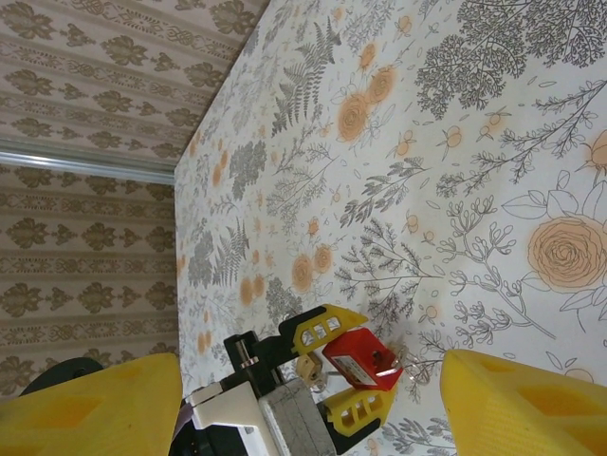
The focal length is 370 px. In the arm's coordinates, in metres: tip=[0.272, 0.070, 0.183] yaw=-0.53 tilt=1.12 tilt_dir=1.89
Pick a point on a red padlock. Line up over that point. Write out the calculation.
Red padlock: pixel (357, 353)
Going straight down, the gripper lands at: (593, 331)
Gap right in the image ≈ -0.107 m
Gap up in the image ≈ -0.015 m
Image right, in the arm's axes = (cos(yaw), sin(yaw)) = (cos(-0.53), sin(-0.53)) = (0.863, -0.506)
Image up, in the arm's axes = (-sin(yaw), cos(yaw)) = (0.506, 0.863)
Move = gap right × image right + gap up × image up = -0.107 × (0.863, -0.506) + (-0.015) × (0.506, 0.863) = (-0.100, 0.041) m
Target = tip + move = (0.272, 0.070) + (-0.100, 0.041) = (0.172, 0.111) m
Distance to move = √((-0.100)² + 0.041²) = 0.108 m
Lined up already (within 0.02 m)? 0.108 ≥ 0.02, so no
